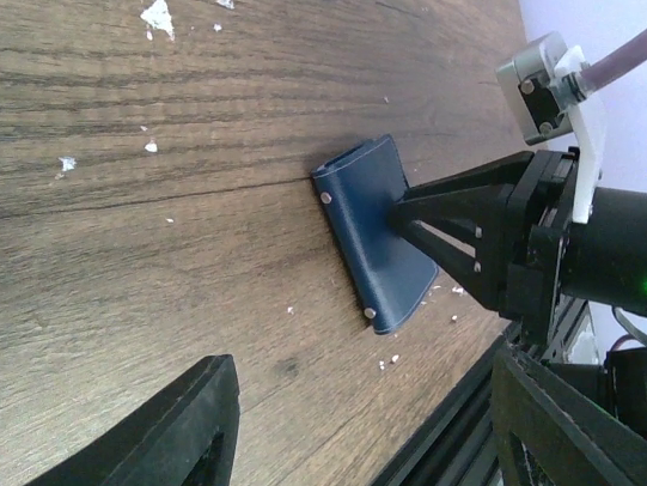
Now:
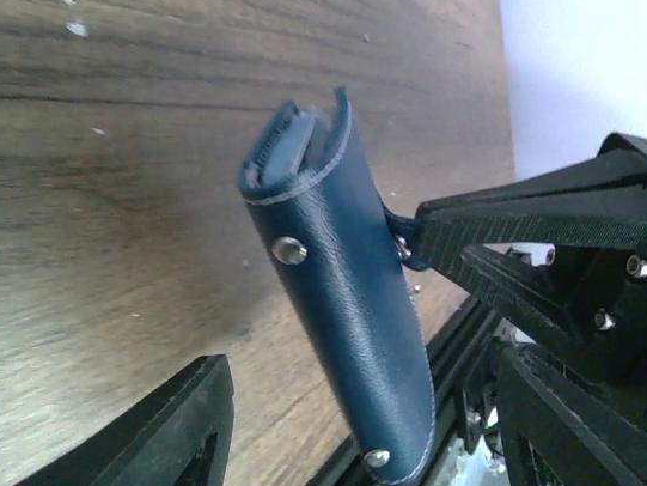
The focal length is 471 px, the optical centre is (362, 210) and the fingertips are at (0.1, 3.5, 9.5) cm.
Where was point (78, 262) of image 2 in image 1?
[161, 321]
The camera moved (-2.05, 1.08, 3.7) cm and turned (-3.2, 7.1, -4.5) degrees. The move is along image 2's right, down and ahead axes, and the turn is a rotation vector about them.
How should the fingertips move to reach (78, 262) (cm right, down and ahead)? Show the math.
Same point in image 1: (161, 321)
Lens distortion: small
With the camera's turn undone = (161, 321) rotated by (3.2, -7.1, 4.5) degrees = (83, 281)
Disparity in y = 281 - 262 = 19 px
Pixels from centre = 281 - 210 = 71 px
Depth = (focal length × move down - pixels from centre × move ahead) / disparity = (471 × 1.08 - 71 × 3.7) / 19 = (508.68 - 262.7) / 19 = 245.98 / 19 = 12.9 cm
Right of the camera = (x - centre x) × depth / focal length = (78 - 362) × 12.9 / 471 = -7.8 cm
Down from the camera = (y - centre y) × depth / focal length = (262 - 210) × 12.9 / 471 = 1.4 cm
Offset = (right, down, depth) - fingertips = (-7.8, 1.4, 12.9) - (0.1, 3.5, 9.5) = (-7.9, -2.1, 3.4) cm
Between the fingers? no
